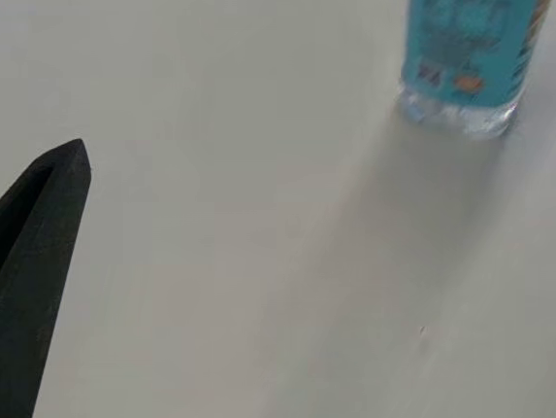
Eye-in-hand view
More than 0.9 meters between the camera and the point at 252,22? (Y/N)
N
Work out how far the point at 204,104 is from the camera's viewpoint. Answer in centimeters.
It's about 33.9 centimeters away.
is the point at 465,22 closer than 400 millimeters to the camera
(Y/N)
Y
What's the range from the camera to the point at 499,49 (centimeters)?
Its depth is about 25.5 centimeters.
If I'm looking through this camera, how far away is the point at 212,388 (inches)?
The camera is 10.1 inches from the point at 212,388.
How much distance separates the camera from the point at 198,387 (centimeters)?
Its depth is about 25.8 centimeters.
